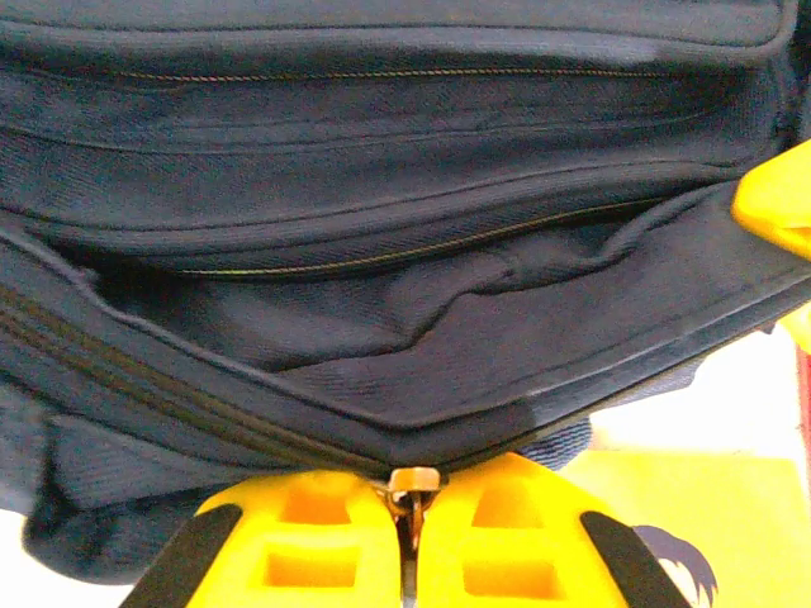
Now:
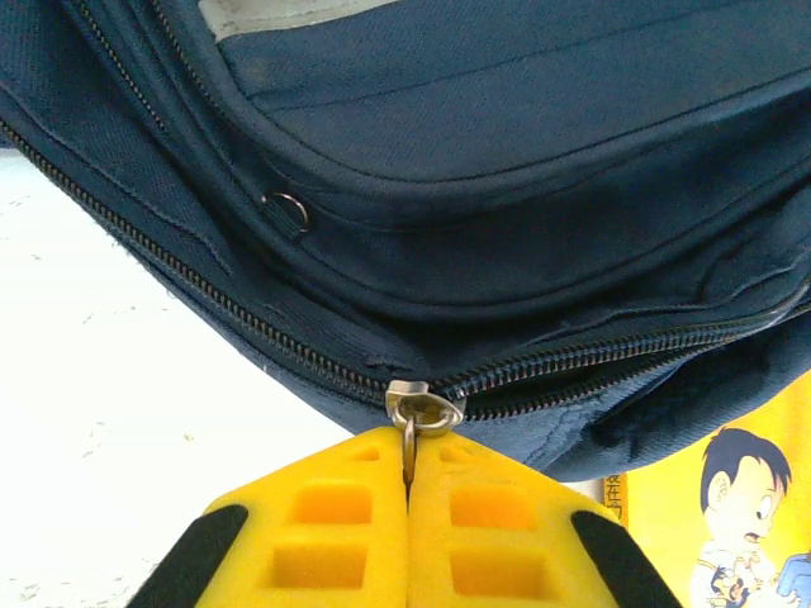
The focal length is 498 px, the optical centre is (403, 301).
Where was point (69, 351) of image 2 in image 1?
out of view
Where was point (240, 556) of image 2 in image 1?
on the gripper
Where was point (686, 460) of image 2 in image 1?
hidden
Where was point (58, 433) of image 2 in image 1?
out of view
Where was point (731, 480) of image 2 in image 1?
hidden
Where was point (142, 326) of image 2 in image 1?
out of view
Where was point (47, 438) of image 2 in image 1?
out of view
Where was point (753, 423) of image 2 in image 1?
[670, 518]
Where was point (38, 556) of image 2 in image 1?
out of view
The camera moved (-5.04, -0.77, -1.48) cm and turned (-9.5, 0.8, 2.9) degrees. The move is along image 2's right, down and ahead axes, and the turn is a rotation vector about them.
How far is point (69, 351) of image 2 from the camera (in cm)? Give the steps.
Match in image 1: out of view, so can't triangulate
Estimated depth ≈ 14.9 cm
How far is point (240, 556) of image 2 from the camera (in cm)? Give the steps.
Match in image 1: it moves with the camera, so can't triangulate
Estimated depth ≈ 5.5 cm
